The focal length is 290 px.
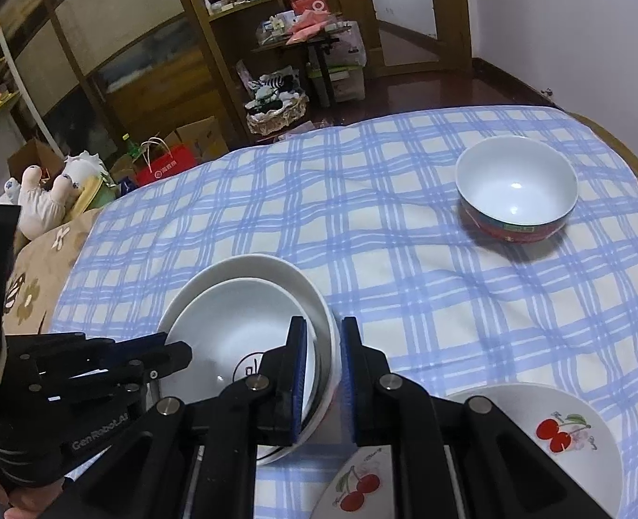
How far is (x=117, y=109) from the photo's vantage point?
1124 mm

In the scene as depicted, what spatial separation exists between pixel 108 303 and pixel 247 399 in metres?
0.351

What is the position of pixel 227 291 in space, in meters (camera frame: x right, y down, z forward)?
(-0.060, 0.021, 0.184)

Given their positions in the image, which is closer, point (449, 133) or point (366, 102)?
point (449, 133)

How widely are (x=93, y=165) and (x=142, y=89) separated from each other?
570mm

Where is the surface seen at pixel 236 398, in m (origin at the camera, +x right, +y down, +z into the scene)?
(-0.023, 0.038, 0.072)

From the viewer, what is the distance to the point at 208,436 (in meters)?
0.056

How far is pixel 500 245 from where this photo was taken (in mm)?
209

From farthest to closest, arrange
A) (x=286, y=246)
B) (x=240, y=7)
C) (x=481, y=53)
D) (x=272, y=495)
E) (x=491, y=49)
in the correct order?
(x=481, y=53) > (x=491, y=49) > (x=240, y=7) > (x=286, y=246) > (x=272, y=495)

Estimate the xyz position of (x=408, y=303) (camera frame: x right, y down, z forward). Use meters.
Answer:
(0.064, 0.032, 0.202)

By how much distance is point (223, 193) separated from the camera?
361 millimetres

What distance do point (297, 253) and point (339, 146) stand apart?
179 millimetres

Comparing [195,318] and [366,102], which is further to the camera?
[366,102]

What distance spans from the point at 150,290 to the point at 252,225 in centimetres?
14.4

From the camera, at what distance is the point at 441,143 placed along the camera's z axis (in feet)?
1.013

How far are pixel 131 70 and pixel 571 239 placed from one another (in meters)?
1.703

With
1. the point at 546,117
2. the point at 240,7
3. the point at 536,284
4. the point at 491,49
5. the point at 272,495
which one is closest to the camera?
the point at 272,495

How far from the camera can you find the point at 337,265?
0.240 m

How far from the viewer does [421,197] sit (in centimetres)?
27.1

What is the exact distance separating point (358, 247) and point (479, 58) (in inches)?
83.19

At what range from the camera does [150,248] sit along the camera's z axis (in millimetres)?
343

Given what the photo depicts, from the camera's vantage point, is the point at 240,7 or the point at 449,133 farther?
the point at 240,7

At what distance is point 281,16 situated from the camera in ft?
2.958
